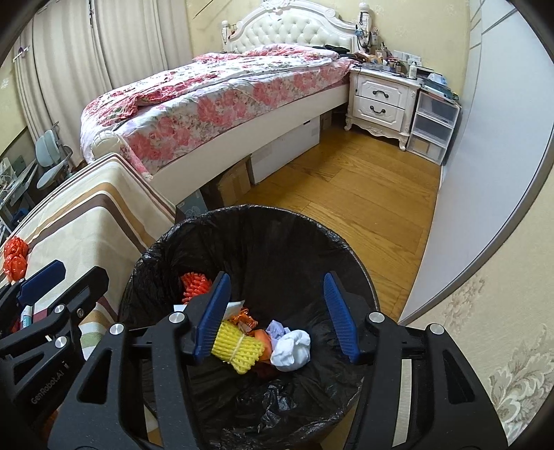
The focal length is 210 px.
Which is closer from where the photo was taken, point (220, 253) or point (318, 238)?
point (318, 238)

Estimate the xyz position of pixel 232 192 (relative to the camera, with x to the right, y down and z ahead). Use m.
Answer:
(-0.230, -0.157, 1.063)

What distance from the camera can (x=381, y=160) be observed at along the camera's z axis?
132.0cm

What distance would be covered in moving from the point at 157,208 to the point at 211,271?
20.3 cm

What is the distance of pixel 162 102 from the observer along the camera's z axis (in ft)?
1.89

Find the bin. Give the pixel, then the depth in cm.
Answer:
(242, 215), 27.2 cm

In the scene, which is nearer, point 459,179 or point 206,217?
point 206,217

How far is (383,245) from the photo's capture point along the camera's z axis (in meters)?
0.88

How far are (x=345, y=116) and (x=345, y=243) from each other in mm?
1819

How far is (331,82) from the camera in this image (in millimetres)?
1168

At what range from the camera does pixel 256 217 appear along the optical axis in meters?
0.27

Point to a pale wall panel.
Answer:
[461,173]

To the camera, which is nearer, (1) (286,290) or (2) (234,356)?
(2) (234,356)

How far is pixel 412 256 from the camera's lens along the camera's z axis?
0.82m

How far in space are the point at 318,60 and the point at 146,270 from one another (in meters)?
1.44

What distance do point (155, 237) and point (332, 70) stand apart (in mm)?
1401

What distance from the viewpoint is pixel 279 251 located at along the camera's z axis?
0.27 meters

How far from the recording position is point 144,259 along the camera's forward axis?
222mm

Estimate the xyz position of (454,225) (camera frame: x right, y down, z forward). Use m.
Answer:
(0.580, 0.008, 0.522)

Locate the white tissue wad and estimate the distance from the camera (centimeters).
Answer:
(291, 350), 22.3 centimeters
